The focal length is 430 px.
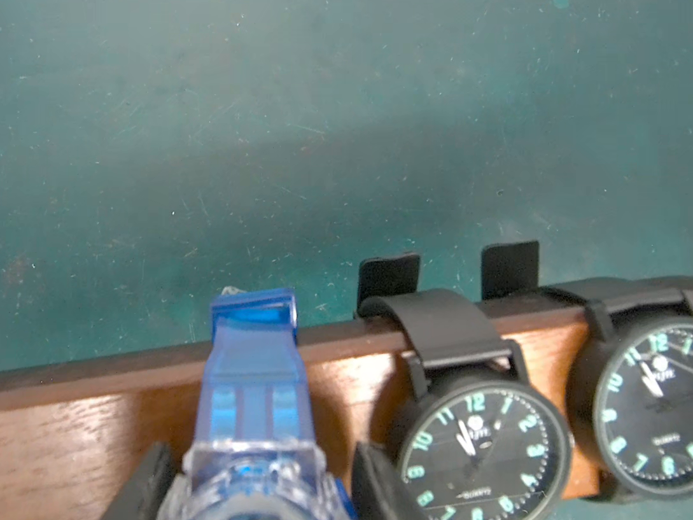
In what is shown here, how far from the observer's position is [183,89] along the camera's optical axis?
27.3cm

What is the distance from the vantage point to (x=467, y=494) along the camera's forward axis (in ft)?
0.345

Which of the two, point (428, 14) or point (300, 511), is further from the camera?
point (428, 14)

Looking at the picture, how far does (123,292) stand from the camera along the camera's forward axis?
0.238 meters

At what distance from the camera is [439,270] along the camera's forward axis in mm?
281

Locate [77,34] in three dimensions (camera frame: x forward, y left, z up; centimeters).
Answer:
(26.6, 19.1, 15.1)

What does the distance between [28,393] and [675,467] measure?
150 mm

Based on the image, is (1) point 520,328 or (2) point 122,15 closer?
(1) point 520,328

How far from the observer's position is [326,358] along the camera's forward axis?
0.103m

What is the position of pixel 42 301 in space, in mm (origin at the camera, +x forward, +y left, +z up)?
(227, 181, -24)

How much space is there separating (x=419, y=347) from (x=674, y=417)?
6.1 cm

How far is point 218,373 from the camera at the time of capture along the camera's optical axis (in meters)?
0.085

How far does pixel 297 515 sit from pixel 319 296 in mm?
195

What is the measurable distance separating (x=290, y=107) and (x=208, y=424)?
0.803 feet

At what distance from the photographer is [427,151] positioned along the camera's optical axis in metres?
0.298

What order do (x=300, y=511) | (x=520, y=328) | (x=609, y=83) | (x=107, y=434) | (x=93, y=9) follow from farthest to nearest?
1. (x=609, y=83)
2. (x=93, y=9)
3. (x=520, y=328)
4. (x=107, y=434)
5. (x=300, y=511)

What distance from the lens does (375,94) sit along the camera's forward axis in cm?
30.0

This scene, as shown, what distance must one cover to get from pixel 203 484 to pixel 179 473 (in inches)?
1.25

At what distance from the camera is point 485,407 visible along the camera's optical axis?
10.2cm

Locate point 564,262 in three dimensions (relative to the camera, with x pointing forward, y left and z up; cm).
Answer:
(29.9, -13.0, 0.0)

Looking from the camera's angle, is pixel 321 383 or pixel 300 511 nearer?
pixel 300 511

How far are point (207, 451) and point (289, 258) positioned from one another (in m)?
0.194

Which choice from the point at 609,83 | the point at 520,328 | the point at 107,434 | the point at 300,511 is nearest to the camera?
the point at 300,511
